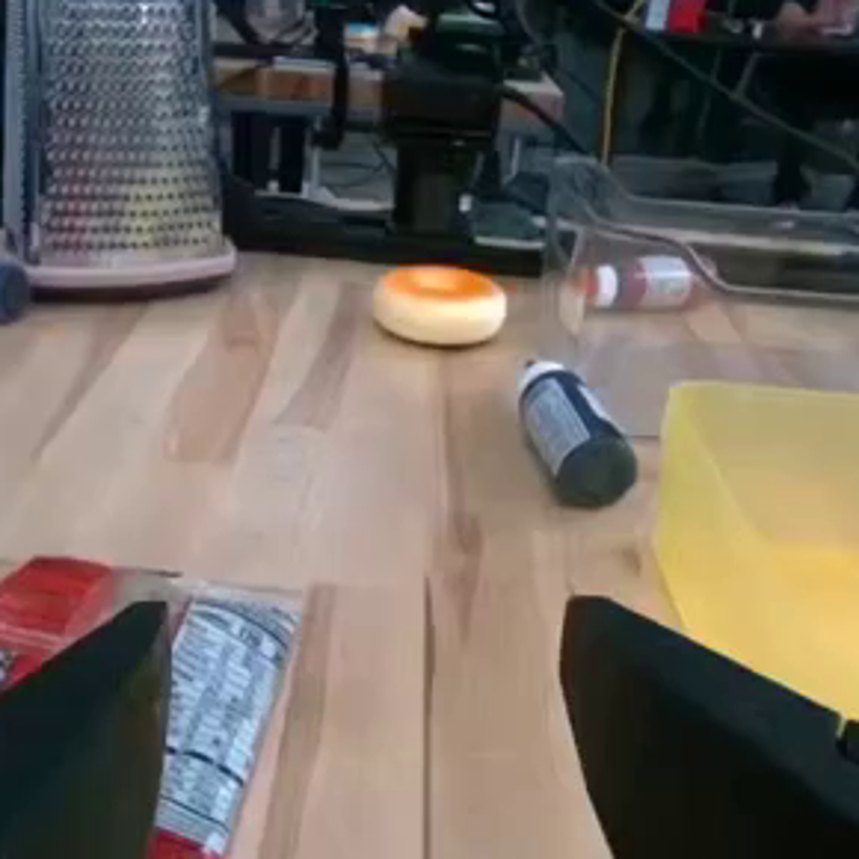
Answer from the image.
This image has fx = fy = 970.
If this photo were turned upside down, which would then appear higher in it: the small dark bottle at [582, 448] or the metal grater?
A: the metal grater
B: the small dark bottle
B
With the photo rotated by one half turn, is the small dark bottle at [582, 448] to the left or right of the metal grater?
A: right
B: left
B
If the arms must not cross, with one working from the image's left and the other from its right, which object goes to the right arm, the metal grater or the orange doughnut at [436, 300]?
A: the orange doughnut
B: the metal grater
A
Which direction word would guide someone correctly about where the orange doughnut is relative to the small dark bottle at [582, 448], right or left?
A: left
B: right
A
